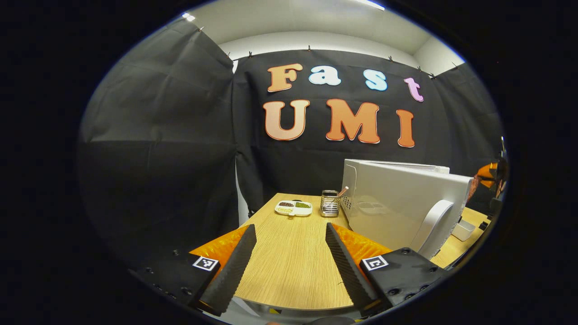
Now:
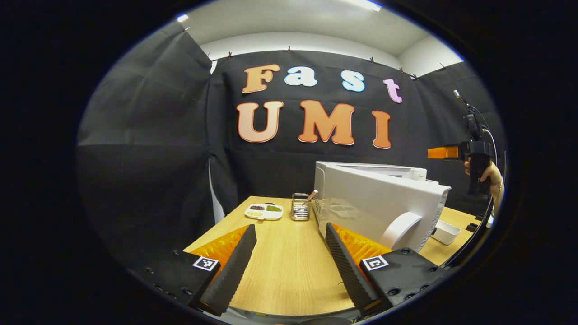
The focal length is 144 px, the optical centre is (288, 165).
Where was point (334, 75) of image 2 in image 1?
[357, 74]
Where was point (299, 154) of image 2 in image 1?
[326, 152]
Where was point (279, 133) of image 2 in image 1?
[306, 131]
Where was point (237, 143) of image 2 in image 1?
[264, 141]
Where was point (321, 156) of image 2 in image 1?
[349, 154]
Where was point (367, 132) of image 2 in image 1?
[392, 131]
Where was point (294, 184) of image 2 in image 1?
[321, 182]
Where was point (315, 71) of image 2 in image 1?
[338, 71]
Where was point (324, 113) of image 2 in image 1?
[350, 112]
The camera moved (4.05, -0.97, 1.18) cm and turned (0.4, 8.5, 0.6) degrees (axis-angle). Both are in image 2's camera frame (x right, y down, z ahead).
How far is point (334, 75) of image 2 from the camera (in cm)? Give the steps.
In image 1: (357, 74)
Lens distortion: too large to triangulate
Estimated depth: about 84.9 cm
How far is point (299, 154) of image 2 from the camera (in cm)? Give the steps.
In image 1: (326, 152)
Lens distortion: small
Corrected for the turn = (326, 152) rotated by (-0.4, -8.5, -0.6) degrees = (304, 153)
Shift in x = 304 - 299 = 5 px, too small to triangulate
Estimated depth: about 89.9 cm
